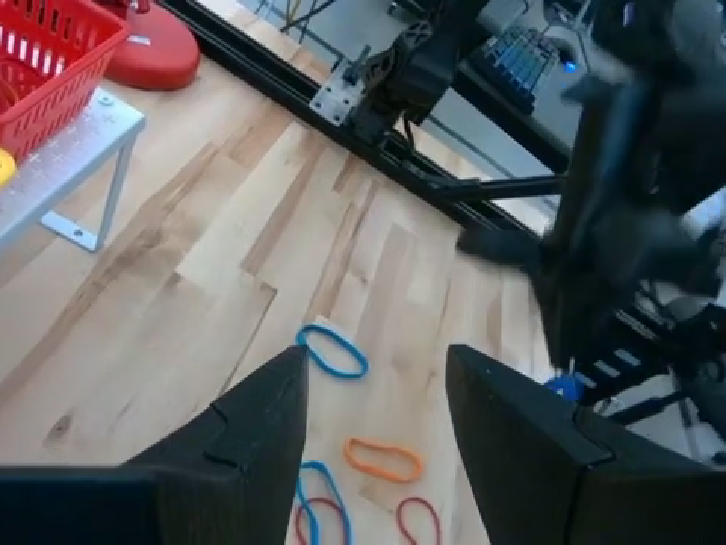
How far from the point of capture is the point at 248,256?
0.468 metres

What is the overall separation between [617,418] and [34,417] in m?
1.761

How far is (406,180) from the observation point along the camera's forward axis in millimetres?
681

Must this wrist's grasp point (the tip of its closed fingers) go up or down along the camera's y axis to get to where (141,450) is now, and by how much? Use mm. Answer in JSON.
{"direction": "down", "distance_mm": 101}

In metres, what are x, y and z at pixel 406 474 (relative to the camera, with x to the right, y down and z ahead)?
(0.036, 0.173, 0.421)

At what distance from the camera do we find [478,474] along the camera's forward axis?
0.295ft

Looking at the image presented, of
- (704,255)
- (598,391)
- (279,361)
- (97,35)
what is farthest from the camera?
(598,391)

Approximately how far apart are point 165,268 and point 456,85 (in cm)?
75.2

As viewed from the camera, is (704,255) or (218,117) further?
(218,117)

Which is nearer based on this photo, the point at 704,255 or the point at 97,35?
the point at 97,35

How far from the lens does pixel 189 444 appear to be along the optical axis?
61mm

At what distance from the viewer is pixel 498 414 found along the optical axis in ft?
0.267

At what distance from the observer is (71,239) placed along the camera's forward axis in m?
0.380

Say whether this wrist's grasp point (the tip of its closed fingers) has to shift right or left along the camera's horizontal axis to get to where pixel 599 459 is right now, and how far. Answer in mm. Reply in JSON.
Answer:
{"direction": "right", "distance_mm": 25}

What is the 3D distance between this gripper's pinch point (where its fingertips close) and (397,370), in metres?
0.385

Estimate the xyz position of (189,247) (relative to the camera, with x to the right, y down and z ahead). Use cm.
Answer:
(-15.8, -2.3, 43.8)

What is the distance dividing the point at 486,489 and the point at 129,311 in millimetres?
352

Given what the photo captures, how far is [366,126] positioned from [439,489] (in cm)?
44.6

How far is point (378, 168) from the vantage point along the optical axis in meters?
0.677

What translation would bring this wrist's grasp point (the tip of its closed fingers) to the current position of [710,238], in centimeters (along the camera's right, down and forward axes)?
(20.2, -4.0, 19.1)

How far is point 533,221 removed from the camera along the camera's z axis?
80.5 centimetres

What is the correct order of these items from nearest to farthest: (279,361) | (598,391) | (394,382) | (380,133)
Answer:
(279,361) < (394,382) < (380,133) < (598,391)

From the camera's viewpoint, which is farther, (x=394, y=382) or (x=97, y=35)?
(x=394, y=382)

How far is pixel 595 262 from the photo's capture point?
348mm

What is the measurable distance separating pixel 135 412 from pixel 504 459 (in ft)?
1.047

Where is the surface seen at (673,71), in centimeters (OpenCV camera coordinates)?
(19.2, -12.4, 31.3)

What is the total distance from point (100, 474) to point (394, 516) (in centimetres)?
40.4
